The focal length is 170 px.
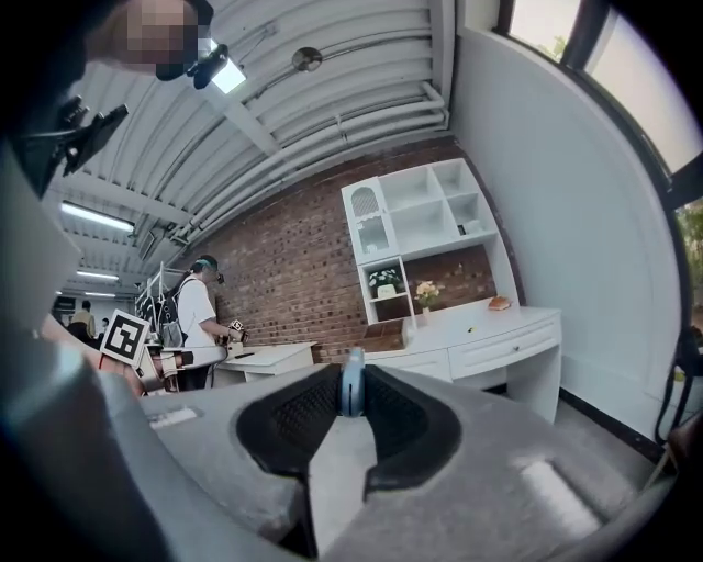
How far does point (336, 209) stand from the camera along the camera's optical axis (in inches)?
61.84

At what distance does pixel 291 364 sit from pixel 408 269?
3.805 ft

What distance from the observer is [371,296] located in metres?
1.151

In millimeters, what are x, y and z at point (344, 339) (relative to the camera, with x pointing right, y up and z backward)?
(-76, -522, -1413)

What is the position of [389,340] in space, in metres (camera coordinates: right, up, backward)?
(0.162, -0.269, -0.706)

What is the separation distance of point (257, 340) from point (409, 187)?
7.163 ft

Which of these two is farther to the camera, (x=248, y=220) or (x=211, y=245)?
(x=211, y=245)

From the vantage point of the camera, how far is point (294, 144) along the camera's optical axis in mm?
1264

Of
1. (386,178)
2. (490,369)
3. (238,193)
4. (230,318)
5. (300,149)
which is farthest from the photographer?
(230,318)

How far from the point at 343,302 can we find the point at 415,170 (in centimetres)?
123.6

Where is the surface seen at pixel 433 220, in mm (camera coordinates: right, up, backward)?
(654, 494, -1231)

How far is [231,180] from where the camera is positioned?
174.4cm

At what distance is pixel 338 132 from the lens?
121.9cm

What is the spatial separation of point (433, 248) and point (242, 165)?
7.695 ft

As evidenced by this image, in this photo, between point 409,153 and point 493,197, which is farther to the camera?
point 409,153

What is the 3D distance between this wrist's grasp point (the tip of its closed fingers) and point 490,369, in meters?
0.803

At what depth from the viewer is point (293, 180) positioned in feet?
5.727

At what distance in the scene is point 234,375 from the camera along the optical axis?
3.814 feet

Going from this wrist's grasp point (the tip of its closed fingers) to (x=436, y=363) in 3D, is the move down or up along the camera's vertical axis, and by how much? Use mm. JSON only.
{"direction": "down", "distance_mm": 297}

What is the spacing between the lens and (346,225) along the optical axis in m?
1.521

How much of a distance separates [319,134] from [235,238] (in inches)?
65.28

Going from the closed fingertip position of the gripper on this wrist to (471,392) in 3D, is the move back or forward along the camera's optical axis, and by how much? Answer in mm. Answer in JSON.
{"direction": "back", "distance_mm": 53}

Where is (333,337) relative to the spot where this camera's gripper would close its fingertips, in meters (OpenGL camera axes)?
(-0.169, -0.459, -1.334)

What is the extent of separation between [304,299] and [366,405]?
1540mm

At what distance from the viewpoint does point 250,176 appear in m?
1.427

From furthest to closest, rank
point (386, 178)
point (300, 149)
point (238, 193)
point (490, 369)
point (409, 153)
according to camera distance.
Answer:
point (238, 193), point (409, 153), point (300, 149), point (386, 178), point (490, 369)

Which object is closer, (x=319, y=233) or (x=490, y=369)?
(x=490, y=369)
